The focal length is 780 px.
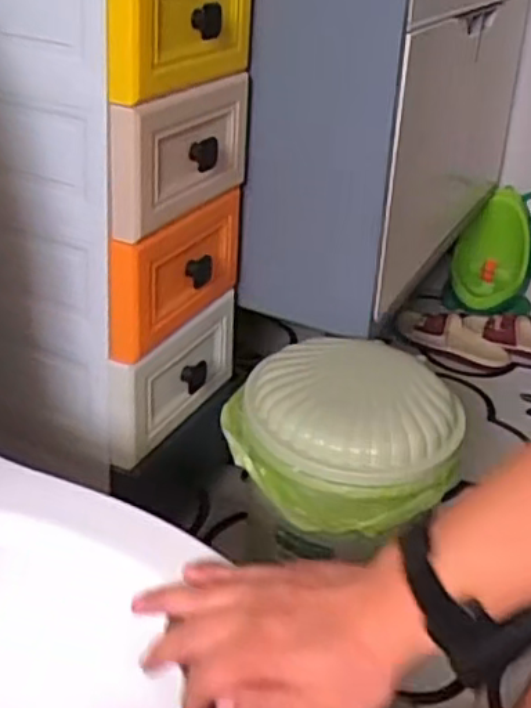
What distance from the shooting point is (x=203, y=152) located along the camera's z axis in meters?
0.867

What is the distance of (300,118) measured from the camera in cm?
98.4

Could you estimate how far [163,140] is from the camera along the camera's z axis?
2.618 ft

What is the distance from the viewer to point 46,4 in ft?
2.354

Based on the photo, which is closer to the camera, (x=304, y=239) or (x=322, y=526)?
(x=322, y=526)

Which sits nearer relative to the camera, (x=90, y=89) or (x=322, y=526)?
(x=90, y=89)

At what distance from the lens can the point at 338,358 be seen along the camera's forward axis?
0.897 meters

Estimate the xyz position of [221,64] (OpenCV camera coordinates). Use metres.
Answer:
(-0.049, -0.327, 0.843)

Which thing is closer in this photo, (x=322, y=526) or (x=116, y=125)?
(x=116, y=125)

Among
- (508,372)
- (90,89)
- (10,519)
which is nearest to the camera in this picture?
(10,519)

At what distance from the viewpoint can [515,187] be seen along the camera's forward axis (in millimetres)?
1695

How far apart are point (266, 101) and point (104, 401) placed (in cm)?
42.2

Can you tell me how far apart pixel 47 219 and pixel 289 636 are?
542mm

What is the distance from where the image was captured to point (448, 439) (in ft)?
2.819

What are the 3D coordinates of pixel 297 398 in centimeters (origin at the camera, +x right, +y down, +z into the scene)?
(3.5, 4.5, 85.7)

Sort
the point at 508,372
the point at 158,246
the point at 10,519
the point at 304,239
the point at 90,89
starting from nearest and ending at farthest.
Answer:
the point at 10,519 < the point at 90,89 < the point at 158,246 < the point at 304,239 < the point at 508,372

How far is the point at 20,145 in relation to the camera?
0.818 meters

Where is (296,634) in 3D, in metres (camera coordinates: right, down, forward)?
(0.018, 0.161, 0.490)

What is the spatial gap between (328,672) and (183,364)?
1.865ft

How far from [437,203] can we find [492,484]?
129.8cm

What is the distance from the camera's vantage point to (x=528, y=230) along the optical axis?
1.644m

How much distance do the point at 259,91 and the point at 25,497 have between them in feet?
1.887

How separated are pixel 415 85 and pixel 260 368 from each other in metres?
0.717
